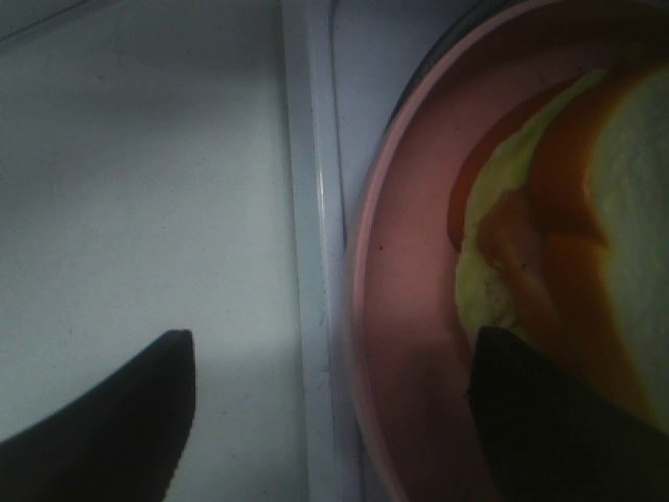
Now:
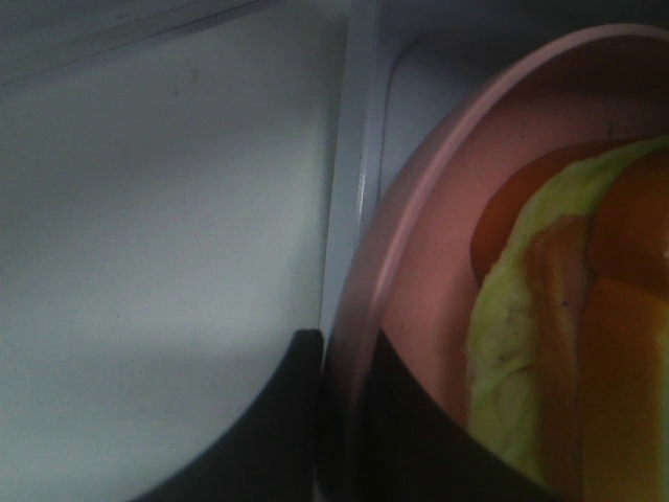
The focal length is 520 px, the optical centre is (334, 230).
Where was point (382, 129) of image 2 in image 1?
[331, 77]
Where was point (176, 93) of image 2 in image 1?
[100, 77]
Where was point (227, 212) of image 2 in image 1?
[179, 201]
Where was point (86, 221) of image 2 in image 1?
[18, 231]
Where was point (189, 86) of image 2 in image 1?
[114, 67]
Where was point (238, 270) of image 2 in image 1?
[202, 262]
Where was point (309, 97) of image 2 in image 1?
[253, 63]
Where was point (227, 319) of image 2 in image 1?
[197, 318]
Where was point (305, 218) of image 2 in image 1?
[269, 195]
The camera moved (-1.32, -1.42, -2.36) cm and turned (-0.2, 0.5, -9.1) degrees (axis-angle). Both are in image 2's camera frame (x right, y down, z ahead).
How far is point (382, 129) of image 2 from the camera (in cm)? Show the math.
Same point in image 1: (331, 77)
Lens distortion: small
With the camera's turn undone = (331, 77) rotated by (0.2, -0.5, 9.1) degrees = (351, 76)
Parallax in y = 76 - 129 = -53 px
Pixels from centre = 76 - 230 = -154 px
Depth = (focal length * move down - pixels from centre * move ahead) / parallax = (520 * (-1.42) - (-154) * (-2.36)) / (-53) = (-738.4 - 363.44) / (-53) = -1101.84 / (-53) = 20.8 cm
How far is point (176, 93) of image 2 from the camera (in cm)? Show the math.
Same point in image 1: (100, 77)
Lens distortion: small
With the camera's turn undone = (100, 77) rotated by (0.2, -0.5, 9.1) degrees = (122, 39)
Parallax in x = 122 - 176 = -54 px
Pixels from centre = 122 - 334 = -212 px
Depth = (focal length * move right - pixels from centre * move ahead) / parallax = (520 * (-1.32) - (-212) * (-2.36)) / (-54) = (-686.4 - 500.32) / (-54) = -1186.72 / (-54) = 22.0 cm
